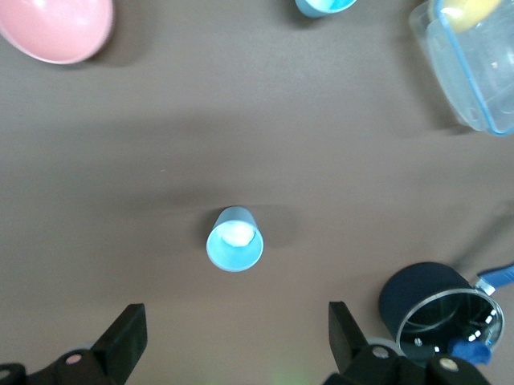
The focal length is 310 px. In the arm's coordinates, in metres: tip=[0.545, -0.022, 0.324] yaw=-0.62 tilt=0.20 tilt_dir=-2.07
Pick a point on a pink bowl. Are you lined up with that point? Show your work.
Pink bowl: pixel (56, 31)
Where the gripper would land: (244, 166)
Error right in the picture ≈ -0.234 m
Error up in the picture ≈ 0.183 m
Picture right, in the arm's axes = (cos(yaw), sin(yaw)) = (cos(-0.62), sin(-0.62)) = (0.814, -0.581)
Picture up, in the arm's axes = (-sin(yaw), cos(yaw)) = (0.581, 0.814)
Move = error right * picture right + error up * picture up = -0.234 * (0.814, -0.581) + 0.183 * (0.581, 0.814) = (-0.084, 0.285) m
Goal = tip + move = (0.545, -0.022) + (-0.084, 0.285) = (0.461, 0.263) m
Distance to move = sqrt((-0.084)^2 + 0.285^2) = 0.297 m
Lined up (within 0.02 m)? 0.297 >= 0.02, so no
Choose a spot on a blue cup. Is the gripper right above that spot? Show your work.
Blue cup: pixel (234, 241)
Where the gripper would land: (244, 166)
Error right in the picture ≈ -0.017 m
Error up in the picture ≈ -0.112 m
Picture right, in the arm's axes = (cos(yaw), sin(yaw)) = (cos(-0.62), sin(-0.62)) = (0.814, -0.581)
Picture up, in the arm's axes = (-sin(yaw), cos(yaw)) = (0.581, 0.814)
Move = error right * picture right + error up * picture up = -0.017 * (0.814, -0.581) + (-0.112) * (0.581, 0.814) = (-0.079, -0.081) m
Goal = tip + move = (0.545, -0.022) + (-0.079, -0.081) = (0.466, -0.103) m
Distance to move = sqrt((-0.079)^2 + (-0.081)^2) = 0.113 m
Lined up (within 0.02 m)? 0.113 >= 0.02, so no
